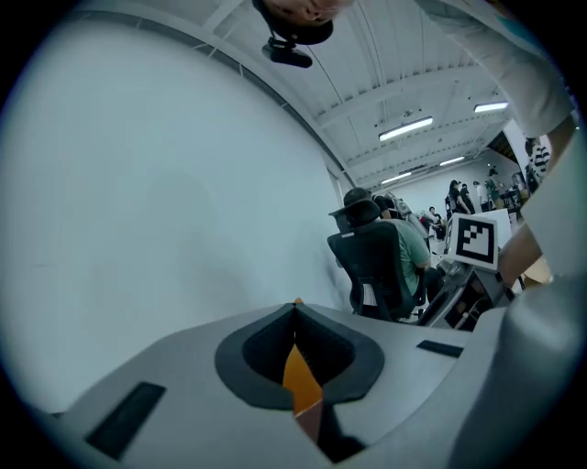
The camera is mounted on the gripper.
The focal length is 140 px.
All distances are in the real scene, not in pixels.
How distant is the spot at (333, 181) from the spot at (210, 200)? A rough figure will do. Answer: 310 centimeters
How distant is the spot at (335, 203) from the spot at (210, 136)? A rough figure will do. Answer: 170 centimeters
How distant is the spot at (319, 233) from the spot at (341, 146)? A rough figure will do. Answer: 239 centimeters
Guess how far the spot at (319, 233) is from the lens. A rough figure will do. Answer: 123 centimeters
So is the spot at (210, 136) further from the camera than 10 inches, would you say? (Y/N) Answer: Y
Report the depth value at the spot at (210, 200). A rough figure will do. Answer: 50 centimeters
